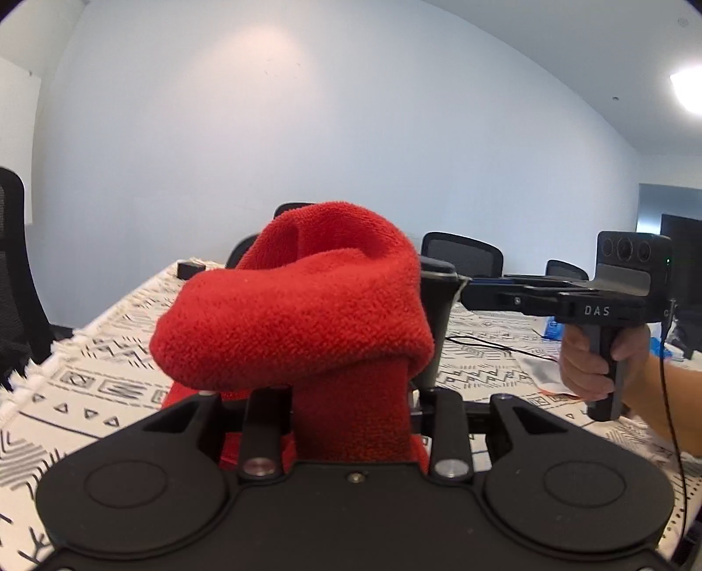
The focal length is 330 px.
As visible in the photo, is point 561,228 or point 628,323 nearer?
point 628,323

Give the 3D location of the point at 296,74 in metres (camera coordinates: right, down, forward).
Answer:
(-0.374, -1.134, 1.420)

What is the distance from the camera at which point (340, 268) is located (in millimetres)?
81

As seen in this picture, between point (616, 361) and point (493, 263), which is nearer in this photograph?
point (616, 361)

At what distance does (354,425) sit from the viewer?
0.08 metres

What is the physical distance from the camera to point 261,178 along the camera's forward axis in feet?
4.98

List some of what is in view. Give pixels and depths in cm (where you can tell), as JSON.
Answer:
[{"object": "black cable", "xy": [496, 347]}, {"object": "red fleece cloth", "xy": [299, 303], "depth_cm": 7.2}, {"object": "black container", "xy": [437, 316]}]

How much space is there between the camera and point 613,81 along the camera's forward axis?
1583mm

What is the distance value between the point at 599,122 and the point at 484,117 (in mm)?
1266

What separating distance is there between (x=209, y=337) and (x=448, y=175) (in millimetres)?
1790

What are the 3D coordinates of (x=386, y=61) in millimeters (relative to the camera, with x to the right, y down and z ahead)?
(88, -1250, 1472)

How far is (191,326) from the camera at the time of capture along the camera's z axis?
6.7 cm

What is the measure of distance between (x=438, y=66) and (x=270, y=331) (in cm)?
200.3

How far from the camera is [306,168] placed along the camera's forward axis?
59.93 inches

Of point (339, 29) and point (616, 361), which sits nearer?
point (616, 361)

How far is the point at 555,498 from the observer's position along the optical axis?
0.05 metres

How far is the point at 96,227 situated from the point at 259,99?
43.35 inches

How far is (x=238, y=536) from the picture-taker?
4.2 cm
